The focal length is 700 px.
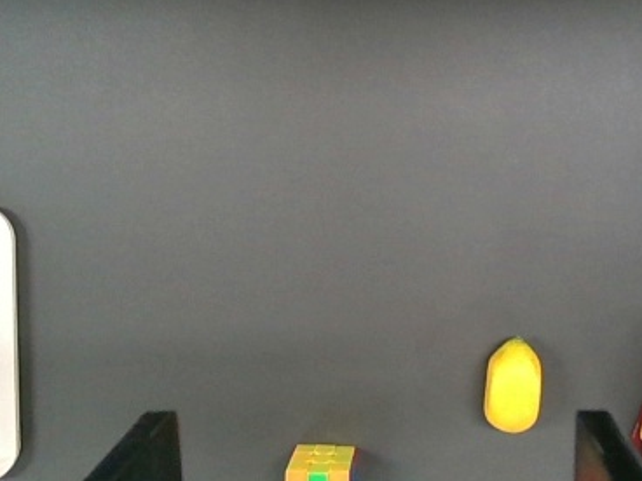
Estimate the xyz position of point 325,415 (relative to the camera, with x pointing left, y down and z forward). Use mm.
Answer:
(-5, 156, 638)

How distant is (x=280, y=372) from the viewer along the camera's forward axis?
64.0cm

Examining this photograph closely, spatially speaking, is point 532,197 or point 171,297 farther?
point 171,297

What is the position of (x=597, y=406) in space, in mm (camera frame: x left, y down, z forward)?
(-254, 154, 625)

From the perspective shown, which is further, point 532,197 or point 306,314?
point 306,314

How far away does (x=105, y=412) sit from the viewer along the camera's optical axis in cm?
67.8

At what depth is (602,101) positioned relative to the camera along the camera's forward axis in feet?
1.829

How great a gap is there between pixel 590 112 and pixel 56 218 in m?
0.477

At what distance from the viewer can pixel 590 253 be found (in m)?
0.576

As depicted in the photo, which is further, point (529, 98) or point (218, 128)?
point (218, 128)

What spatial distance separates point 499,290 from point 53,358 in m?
0.406

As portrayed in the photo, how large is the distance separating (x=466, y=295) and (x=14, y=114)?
428 millimetres

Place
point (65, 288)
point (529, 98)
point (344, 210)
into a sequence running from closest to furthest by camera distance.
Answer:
point (529, 98)
point (344, 210)
point (65, 288)

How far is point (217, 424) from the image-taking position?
2.155 ft

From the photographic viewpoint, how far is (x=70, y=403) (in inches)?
26.76

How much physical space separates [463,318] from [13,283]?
400 millimetres

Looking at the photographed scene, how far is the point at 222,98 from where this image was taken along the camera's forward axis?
2.012 feet

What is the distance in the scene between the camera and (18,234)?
0.662 metres

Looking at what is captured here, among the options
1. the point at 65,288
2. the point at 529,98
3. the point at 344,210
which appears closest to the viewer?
the point at 529,98

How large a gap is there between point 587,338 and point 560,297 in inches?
1.73

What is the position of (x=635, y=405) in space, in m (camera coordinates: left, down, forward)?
(-0.279, 0.148, 0.599)

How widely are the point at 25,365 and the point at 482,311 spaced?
415 mm

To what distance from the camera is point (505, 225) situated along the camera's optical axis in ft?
1.922
